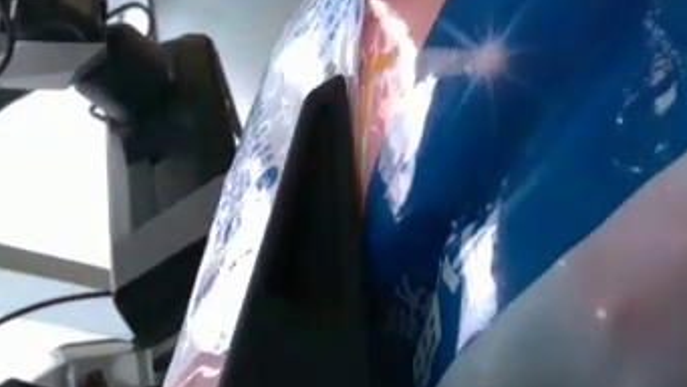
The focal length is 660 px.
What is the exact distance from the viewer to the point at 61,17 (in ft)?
1.79

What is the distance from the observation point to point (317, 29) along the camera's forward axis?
12.0cm

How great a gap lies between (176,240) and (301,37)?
18.27 inches

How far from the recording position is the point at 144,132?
0.63 metres

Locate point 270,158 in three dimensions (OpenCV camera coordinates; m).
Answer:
(-0.014, -0.007, 0.126)

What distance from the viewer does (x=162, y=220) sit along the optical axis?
22.88 inches

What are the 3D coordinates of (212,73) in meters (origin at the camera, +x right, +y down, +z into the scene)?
(-0.132, -0.122, 0.647)

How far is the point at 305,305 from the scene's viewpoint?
0.257 ft

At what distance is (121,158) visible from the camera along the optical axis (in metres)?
0.64

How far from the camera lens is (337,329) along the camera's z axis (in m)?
0.08

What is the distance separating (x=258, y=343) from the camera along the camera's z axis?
75 millimetres

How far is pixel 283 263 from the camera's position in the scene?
0.08 meters

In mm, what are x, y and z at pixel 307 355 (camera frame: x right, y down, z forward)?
(-4, 18, 74)
